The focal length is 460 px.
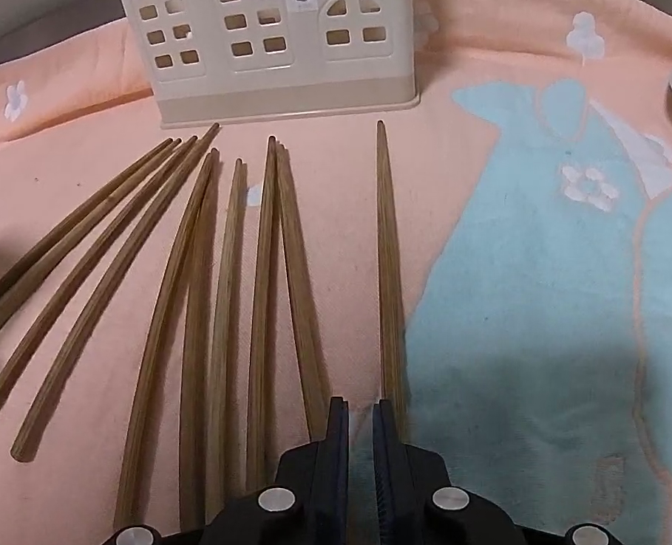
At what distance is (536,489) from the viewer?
0.11 meters

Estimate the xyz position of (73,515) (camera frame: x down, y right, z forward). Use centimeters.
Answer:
(8.2, -9.1, 12.1)

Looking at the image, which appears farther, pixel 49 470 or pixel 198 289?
pixel 198 289

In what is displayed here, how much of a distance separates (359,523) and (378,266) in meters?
0.10

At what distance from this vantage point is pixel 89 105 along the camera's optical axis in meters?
0.37

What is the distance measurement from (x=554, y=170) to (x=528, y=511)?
0.582 ft

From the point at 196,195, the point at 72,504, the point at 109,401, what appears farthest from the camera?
the point at 196,195

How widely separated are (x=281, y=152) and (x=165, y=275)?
0.338 ft

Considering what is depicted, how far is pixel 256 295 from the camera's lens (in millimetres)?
175

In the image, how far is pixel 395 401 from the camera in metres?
0.14

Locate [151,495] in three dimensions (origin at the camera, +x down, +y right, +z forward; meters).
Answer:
(0.071, -0.060, 0.125)

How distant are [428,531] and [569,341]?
103 millimetres

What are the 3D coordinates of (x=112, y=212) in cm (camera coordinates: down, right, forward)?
(-3.7, -13.2, 24.5)

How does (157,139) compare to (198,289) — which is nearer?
(198,289)

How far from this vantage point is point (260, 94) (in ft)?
0.94

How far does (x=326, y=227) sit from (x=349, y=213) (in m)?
0.01

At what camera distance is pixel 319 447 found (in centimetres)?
9.7

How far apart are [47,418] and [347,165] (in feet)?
0.63

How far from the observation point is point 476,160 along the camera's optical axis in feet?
0.77

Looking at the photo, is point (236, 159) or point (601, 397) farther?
point (236, 159)

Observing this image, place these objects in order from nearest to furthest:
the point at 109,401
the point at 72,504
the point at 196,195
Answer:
the point at 72,504, the point at 109,401, the point at 196,195

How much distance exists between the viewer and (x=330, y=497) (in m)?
0.08

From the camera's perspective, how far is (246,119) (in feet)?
0.97
